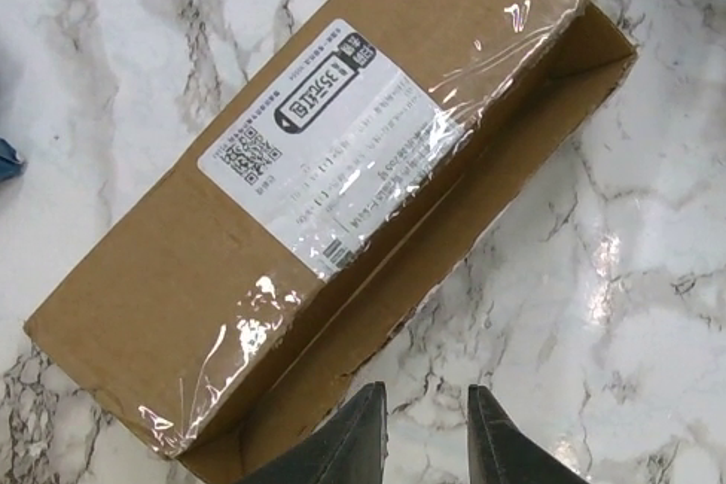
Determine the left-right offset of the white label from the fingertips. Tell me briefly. 3.2cm left or so.
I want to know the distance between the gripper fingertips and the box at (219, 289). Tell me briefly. approx 9.6cm
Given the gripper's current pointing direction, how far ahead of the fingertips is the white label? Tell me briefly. 10.3cm ahead.
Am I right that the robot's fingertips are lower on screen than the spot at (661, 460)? No.
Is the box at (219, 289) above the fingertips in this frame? Yes.
